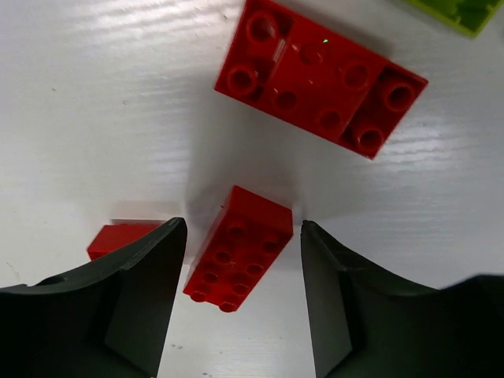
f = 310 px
The real-world width of the small red brick is close to 1.2 inches.
